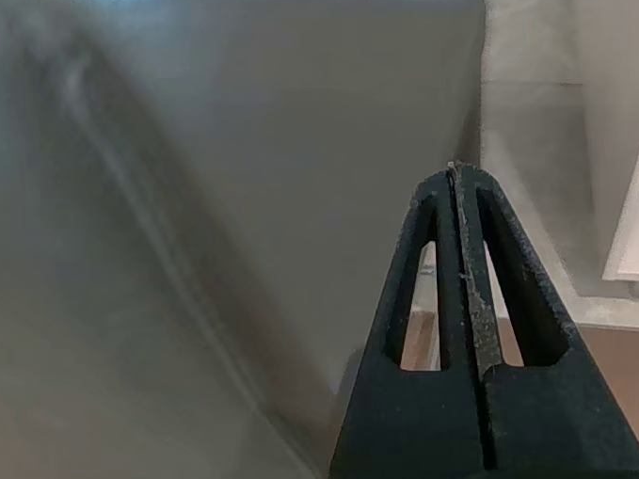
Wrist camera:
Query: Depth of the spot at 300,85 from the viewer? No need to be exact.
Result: 41 cm
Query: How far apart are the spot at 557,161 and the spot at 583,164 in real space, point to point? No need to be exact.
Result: 5 cm
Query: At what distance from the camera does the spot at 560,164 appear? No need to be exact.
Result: 110 cm
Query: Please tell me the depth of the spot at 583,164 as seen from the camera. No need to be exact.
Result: 109 cm
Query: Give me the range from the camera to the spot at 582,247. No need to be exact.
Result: 96 cm
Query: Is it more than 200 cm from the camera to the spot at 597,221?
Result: No
